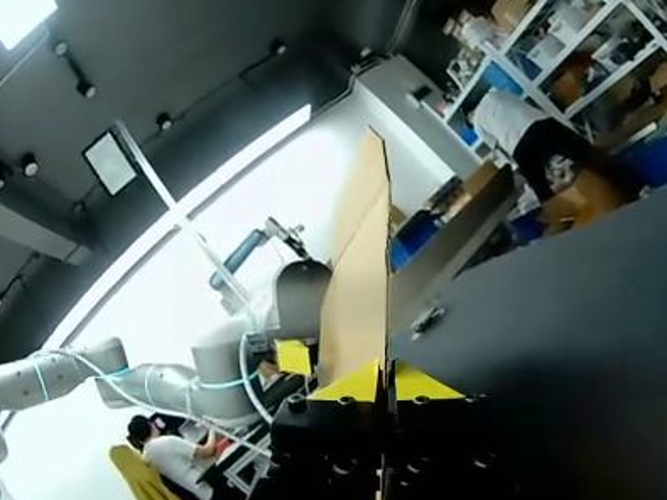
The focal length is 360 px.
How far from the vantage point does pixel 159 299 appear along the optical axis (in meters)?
3.210

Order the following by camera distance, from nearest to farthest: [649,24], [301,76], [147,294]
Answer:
[649,24] < [147,294] < [301,76]

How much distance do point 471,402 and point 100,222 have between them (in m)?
4.099

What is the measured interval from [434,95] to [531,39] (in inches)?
60.54

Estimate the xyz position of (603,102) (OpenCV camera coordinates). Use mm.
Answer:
(2100, -1187, 2039)

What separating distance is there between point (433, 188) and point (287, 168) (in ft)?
5.186

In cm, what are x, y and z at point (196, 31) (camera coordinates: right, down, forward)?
(-126.2, -184.4, 250.0)

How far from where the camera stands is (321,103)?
3706 millimetres

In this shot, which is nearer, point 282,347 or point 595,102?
point 282,347

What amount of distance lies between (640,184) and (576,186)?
552 mm

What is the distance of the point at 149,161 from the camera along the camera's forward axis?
3370 mm

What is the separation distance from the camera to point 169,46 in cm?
245.5

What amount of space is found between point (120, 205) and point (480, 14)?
3.935m

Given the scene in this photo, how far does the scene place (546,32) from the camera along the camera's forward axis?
1930mm

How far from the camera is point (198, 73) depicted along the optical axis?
9.951 feet

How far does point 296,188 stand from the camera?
3.656 metres

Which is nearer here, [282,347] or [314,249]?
[282,347]

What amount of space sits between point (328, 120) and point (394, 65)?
105.2cm

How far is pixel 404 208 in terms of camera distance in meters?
3.677

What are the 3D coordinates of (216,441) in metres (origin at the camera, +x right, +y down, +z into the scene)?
(-0.922, 1.421, 2.299)

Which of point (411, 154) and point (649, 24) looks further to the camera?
point (411, 154)

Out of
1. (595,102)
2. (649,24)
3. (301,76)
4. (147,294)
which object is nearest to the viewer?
(649,24)

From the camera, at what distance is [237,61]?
3275 millimetres
